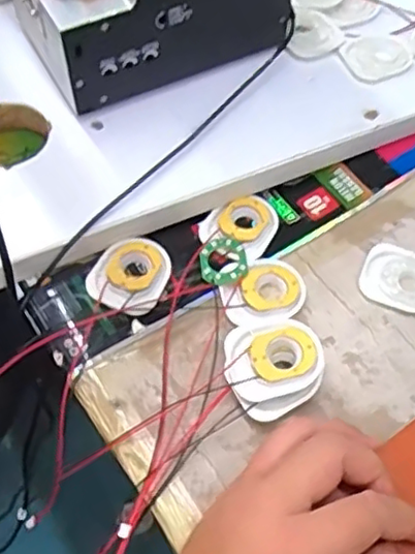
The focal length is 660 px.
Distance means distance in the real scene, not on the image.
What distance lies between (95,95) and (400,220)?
0.798 ft

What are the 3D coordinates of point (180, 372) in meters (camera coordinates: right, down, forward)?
(-0.017, 0.061, 0.425)

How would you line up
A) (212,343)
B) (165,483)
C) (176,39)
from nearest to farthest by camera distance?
(165,483) < (212,343) < (176,39)

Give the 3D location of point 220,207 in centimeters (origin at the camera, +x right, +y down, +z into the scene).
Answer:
(1.0, -5.1, 48.7)

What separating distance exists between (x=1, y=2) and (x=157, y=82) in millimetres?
174

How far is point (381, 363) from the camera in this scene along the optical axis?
0.432 metres

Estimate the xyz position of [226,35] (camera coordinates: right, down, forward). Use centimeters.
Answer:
(1.5, -18.3, 49.9)

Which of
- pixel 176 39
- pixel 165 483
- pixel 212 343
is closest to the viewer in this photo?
pixel 165 483

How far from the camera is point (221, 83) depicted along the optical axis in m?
0.530

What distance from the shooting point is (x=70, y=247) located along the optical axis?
44.7cm

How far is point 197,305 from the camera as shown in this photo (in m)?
0.449

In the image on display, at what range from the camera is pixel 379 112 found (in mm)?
508

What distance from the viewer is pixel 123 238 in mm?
462

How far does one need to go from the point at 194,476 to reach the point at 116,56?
28.7 centimetres

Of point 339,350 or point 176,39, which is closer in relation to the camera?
point 339,350

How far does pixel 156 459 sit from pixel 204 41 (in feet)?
0.992

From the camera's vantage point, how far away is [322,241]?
1.591 feet

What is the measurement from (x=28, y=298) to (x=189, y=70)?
0.693 feet

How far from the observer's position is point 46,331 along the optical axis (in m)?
0.436

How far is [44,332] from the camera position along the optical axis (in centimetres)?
43.6

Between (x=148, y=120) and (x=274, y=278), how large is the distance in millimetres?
168

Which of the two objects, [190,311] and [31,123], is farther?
[31,123]
